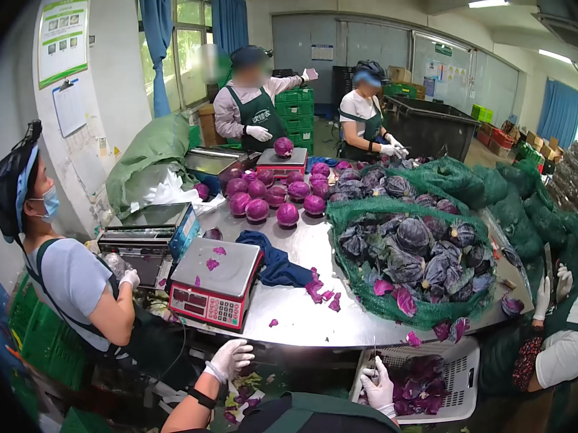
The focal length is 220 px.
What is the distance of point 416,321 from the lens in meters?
0.60

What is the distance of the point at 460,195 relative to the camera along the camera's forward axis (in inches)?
36.16

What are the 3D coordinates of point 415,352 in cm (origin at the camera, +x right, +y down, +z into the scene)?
(63.4, 70.5, 84.4)

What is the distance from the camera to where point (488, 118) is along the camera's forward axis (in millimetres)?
3420

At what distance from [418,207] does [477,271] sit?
407 mm

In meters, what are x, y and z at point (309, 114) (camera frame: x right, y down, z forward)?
(0.278, -1.458, 2.934)

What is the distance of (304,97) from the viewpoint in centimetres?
283.9

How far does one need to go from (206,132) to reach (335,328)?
128.56 inches

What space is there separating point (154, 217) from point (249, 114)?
2.914 ft

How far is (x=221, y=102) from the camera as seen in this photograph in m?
1.27

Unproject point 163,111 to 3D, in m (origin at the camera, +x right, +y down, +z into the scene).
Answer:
(-1.418, -1.152, 1.981)

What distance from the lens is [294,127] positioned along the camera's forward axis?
116.91 inches

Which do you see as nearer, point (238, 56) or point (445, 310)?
point (445, 310)

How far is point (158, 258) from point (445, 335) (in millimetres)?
1102

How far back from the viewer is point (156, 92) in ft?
6.04

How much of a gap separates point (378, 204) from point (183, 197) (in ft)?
2.96

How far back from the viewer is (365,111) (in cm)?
131.2

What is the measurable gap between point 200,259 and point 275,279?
285mm

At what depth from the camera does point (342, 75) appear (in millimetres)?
4449
